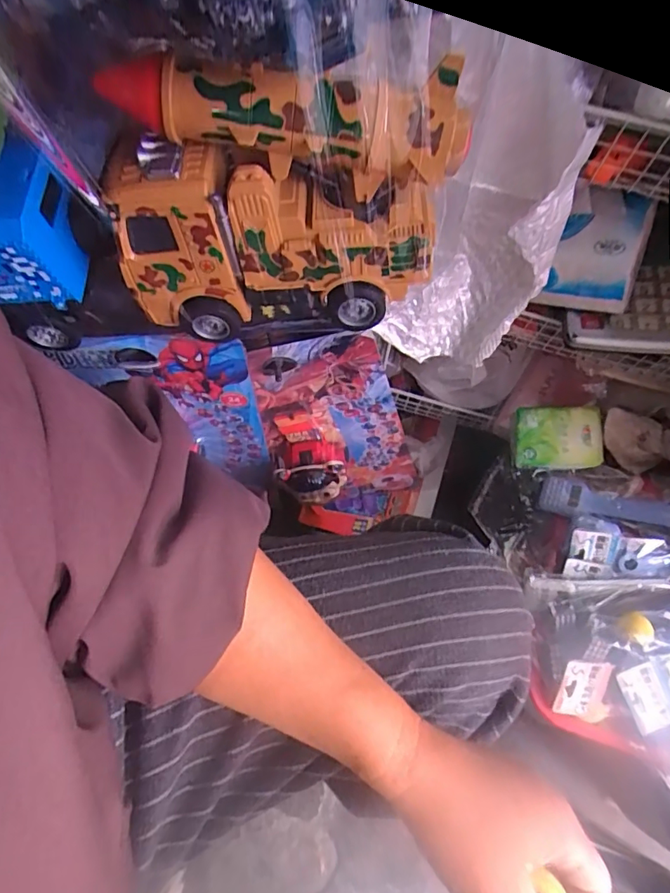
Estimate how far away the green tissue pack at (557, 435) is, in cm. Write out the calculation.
Endpoints: (510, 439), (602, 439)
True size ~ 8.7 cm
Size in pixels = 602 - 510 = 92 px
Focal length ~ 510 px
Depth = focal length * true size / size in pixels = 510 * 8.7 / 92 = 48.2 cm
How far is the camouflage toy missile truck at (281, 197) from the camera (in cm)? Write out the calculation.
Endpoints: (103, 170), (459, 168)
True size ~ 15.8 cm
Size in pixels = sqrt((459 - 103)**2 + (170 - 168)**2) = 356 px
Depth = focal length * true size / size in pixels = 510 * 15.8 / 356 = 22.6 cm
